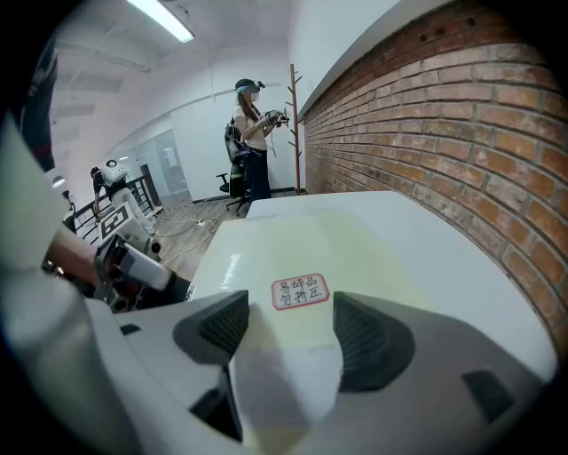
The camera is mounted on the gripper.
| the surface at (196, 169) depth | 8 ft |
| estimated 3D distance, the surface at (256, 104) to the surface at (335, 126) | 6 ft |
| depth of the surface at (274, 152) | 8 ft |
